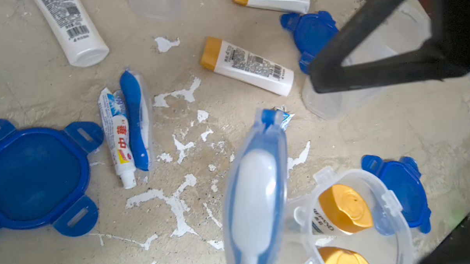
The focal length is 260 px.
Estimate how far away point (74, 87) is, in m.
0.274
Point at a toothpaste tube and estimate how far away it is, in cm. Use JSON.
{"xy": [113, 111], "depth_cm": 26.6}
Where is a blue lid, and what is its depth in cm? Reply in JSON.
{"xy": [313, 28], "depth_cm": 40.8}
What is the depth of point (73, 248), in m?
0.232
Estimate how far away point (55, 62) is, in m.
0.275
